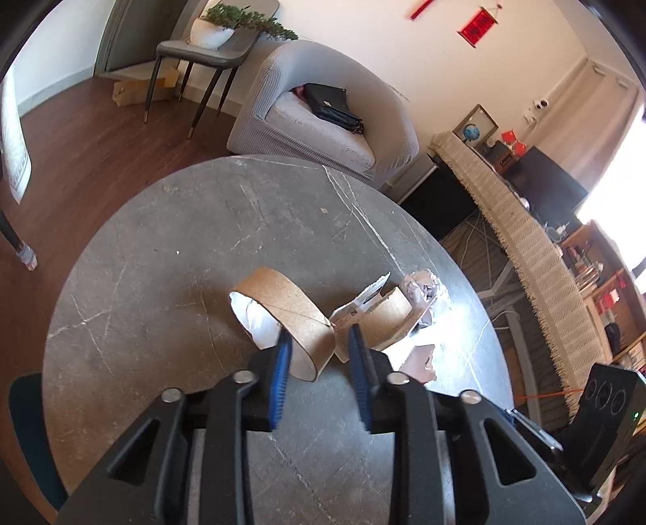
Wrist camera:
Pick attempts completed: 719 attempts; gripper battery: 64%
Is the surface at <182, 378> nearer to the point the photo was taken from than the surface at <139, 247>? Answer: yes
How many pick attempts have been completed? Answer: 719 pick attempts have been completed.
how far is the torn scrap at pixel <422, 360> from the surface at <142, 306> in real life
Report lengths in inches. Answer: 7.4 inches
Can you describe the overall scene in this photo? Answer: A black gripper with blue tips reaches over a round grey stone-look table holding a cardboard ring and some torn, crumpled paper. Behind it are a grey armchair, a chair with a potted plant on it, and a desk with a fringed cloth and a dark screen. The room has a reddish-brown floor, pale walls and a bright window on the right.
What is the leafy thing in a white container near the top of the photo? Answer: It is a green potted plant.
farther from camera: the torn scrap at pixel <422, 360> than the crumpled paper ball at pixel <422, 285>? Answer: no
